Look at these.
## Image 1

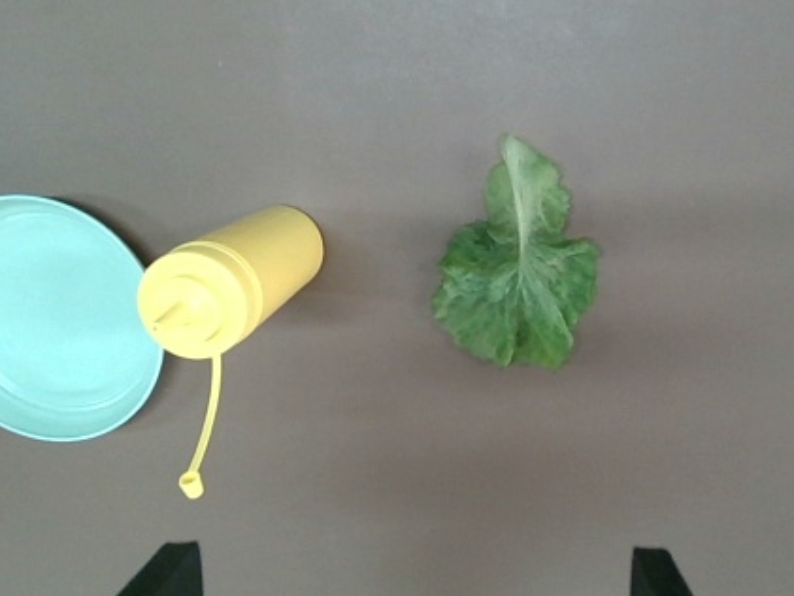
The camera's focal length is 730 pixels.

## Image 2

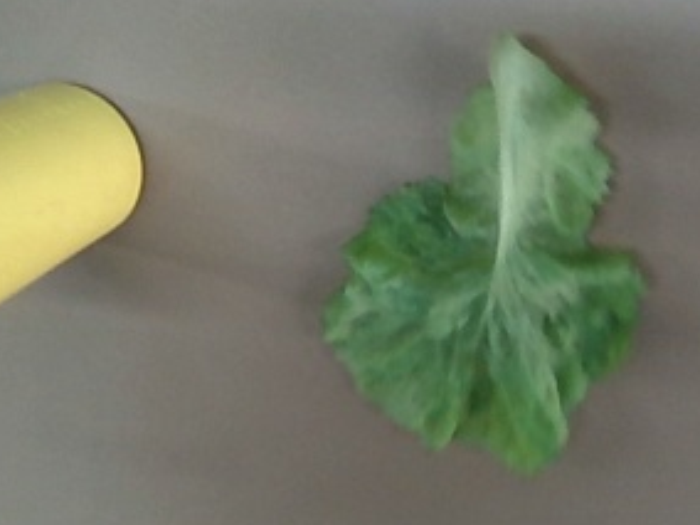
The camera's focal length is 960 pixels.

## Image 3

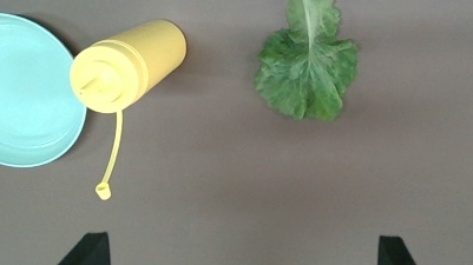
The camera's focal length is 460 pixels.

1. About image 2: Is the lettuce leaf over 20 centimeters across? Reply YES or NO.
NO
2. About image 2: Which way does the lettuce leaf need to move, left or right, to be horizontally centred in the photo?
left
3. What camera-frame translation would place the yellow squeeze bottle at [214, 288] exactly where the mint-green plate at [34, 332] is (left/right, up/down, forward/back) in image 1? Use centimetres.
left: 21.3, down: 3.3 and forward: 19.1
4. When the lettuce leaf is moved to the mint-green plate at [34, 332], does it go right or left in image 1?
left
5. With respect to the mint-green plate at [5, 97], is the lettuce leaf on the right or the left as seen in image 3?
right
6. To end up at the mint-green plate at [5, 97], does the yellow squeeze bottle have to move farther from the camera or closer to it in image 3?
farther
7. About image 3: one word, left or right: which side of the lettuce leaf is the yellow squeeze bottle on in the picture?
left
